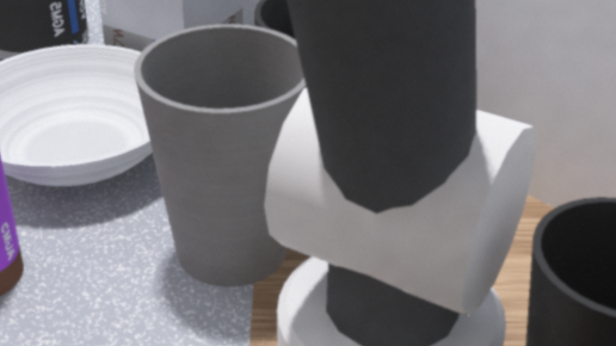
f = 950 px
the bowl seen at column 66, row 113 depth value	59.6 cm
the surface at column 7, row 53 depth value	65.1 cm
the surface at column 555, row 50 depth value	49.0 cm
the surface at column 116, row 86 depth value	60.0 cm
the surface at column 314, row 265 depth value	43.9 cm
the surface at column 26, row 142 depth value	57.2 cm
sensor-to-surface at column 145, row 72 distance	44.1 cm
camera depth of the surface at column 318, row 158	35.6 cm
